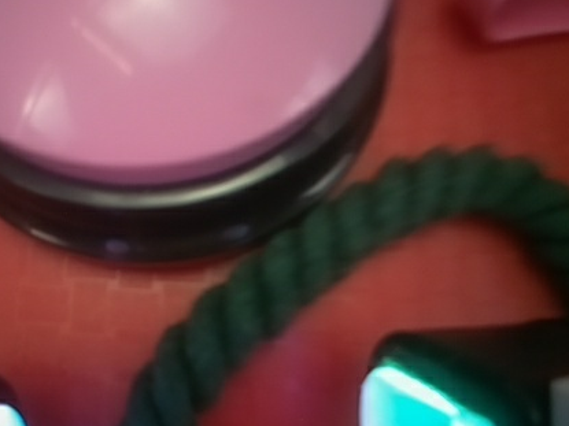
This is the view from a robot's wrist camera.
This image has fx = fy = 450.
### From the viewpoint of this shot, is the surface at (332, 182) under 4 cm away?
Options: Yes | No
No

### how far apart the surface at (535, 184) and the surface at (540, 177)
0.2 cm

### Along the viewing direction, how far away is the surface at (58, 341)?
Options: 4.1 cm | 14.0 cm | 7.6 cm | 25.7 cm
7.6 cm

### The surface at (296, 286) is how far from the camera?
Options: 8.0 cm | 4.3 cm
8.0 cm

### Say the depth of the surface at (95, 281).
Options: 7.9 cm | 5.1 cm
7.9 cm

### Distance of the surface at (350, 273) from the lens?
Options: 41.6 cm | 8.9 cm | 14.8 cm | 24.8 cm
8.9 cm

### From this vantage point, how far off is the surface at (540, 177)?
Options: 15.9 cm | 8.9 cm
8.9 cm

